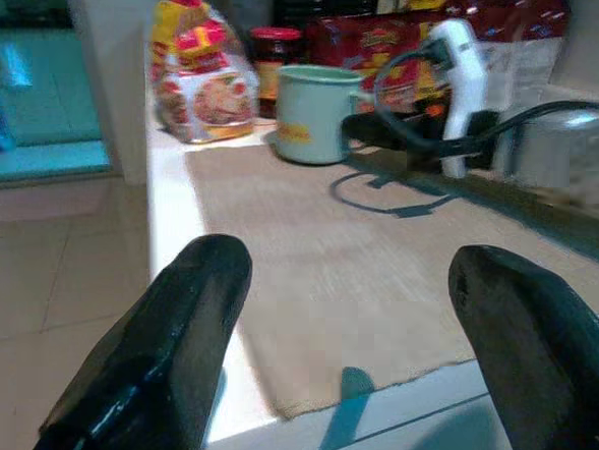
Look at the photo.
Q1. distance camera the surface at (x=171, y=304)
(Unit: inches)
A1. 3

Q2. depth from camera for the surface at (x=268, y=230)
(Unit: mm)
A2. 302

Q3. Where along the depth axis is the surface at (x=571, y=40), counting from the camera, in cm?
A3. 54

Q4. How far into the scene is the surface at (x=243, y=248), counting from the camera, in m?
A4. 0.10

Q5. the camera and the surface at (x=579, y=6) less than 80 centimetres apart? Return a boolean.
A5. True

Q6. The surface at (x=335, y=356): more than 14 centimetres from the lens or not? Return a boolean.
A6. True

